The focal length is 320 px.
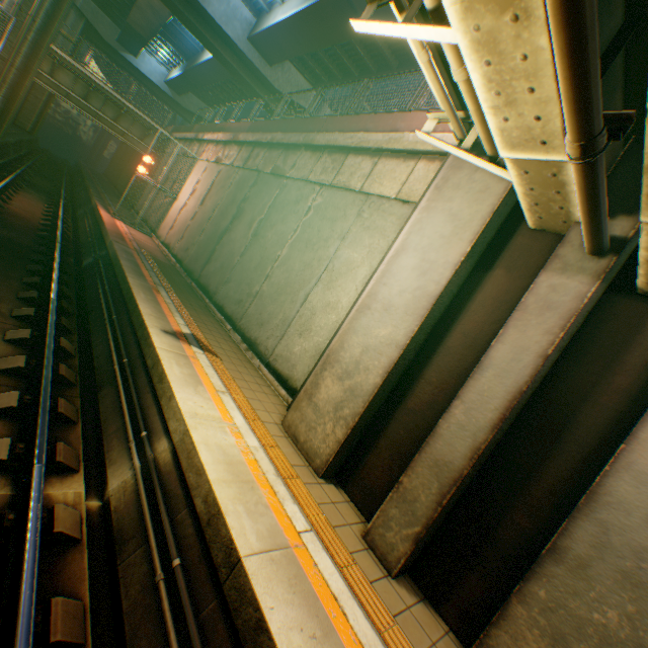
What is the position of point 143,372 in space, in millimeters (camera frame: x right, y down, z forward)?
(-3207, 854, 5750)

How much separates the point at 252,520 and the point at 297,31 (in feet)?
77.3

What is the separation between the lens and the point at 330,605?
9.69 feet

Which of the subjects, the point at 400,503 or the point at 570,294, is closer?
the point at 570,294

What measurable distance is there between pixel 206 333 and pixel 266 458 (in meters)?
4.32

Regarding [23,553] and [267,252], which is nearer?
[23,553]

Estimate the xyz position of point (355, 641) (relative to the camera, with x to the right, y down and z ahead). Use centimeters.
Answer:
(27, 272, 278)

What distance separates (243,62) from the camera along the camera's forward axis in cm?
2273

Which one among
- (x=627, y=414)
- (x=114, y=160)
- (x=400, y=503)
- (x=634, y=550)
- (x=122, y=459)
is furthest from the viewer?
(x=114, y=160)

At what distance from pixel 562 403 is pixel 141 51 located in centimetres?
4873

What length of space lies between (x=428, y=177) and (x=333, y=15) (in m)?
15.1

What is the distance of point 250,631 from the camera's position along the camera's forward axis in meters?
2.58

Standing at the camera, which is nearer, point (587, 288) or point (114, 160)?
point (587, 288)

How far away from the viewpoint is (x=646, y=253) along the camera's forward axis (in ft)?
9.27

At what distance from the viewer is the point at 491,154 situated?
14.1ft

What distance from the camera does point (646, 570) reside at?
8.49 feet

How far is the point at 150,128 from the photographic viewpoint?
75.3ft

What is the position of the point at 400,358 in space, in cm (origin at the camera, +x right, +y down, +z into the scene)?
(111, 51, 470)

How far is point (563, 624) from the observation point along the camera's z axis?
2.78 metres

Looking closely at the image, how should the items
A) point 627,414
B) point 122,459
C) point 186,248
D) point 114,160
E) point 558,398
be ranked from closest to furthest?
1. point 627,414
2. point 558,398
3. point 122,459
4. point 186,248
5. point 114,160

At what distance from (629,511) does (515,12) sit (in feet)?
12.9

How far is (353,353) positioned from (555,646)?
144 inches

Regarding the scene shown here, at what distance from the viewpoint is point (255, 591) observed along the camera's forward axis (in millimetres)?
2672
